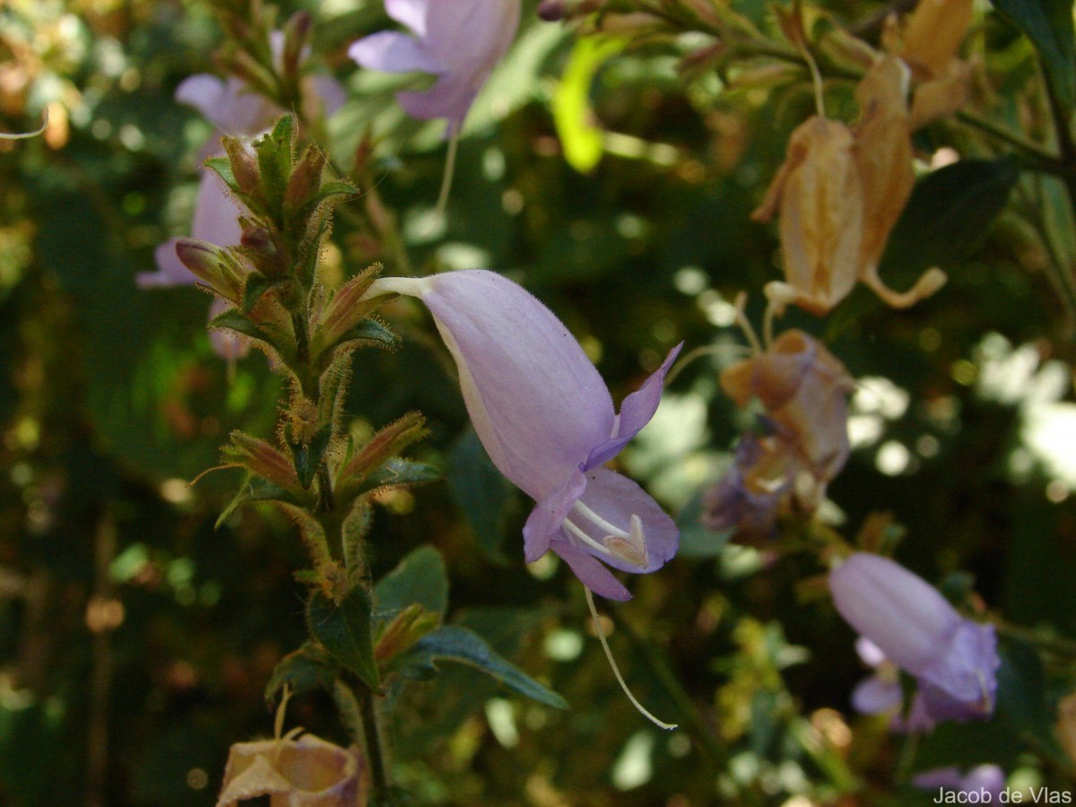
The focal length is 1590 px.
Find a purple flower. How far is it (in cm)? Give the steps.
Location: (551, 425)
Edge pixels: (454, 273), (641, 570)
Span in pixels = sqrt((641 - 454)^2 + (570 - 273)^2) = 351 px
Real span ≈ 3.6 cm
Depth = focal length * real span / span in pixels = 1590 * 3.6 / 351 = 16.3 cm
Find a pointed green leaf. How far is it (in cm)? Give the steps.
Location: (479, 660)
Edge pixels: (420, 638), (567, 703)
Span in pixels = sqrt((567 - 420)^2 + (703 - 638)^2) = 161 px
Real span ≈ 1.8 cm
Depth = focal length * real span / span in pixels = 1590 * 1.8 / 161 = 17.8 cm
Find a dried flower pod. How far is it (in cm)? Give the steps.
Location: (818, 212)
Edge pixels: (818, 115), (820, 313)
Span in pixels = sqrt((820 - 818)^2 + (313 - 115)^2) = 198 px
Real span ≈ 2.5 cm
Depth = focal length * real span / span in pixels = 1590 * 2.5 / 198 = 20.1 cm
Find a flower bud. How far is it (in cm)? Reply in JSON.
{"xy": [211, 267], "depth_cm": 15.9}
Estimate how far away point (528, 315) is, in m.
0.163
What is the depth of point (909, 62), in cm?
20.4
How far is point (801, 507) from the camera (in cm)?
22.1
